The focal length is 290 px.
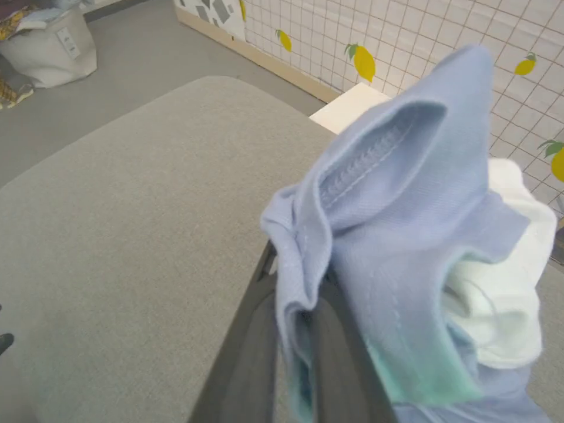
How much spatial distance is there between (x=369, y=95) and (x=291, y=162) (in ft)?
1.964

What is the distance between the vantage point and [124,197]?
0.398m

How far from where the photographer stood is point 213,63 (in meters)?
1.258

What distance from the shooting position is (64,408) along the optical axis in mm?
279

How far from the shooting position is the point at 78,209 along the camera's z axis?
394 millimetres

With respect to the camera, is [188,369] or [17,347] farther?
[17,347]

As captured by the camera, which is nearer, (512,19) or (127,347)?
(127,347)

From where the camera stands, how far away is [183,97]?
1.771 ft

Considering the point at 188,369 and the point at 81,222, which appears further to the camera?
the point at 81,222

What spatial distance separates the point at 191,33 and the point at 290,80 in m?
0.669

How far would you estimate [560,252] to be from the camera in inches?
29.16

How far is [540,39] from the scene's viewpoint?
0.545 metres

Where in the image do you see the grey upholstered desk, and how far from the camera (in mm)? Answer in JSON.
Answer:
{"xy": [143, 194], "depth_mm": 398}

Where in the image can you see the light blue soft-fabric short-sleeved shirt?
(395, 194)

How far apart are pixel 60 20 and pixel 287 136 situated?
119.7 centimetres

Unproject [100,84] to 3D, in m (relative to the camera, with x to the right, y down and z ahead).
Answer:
(-0.773, -0.541, 1.215)

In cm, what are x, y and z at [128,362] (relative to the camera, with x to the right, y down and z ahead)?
(-15.4, 15.2, 28.9)

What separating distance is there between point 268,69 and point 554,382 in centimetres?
124.5

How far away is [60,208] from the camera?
1.311 ft
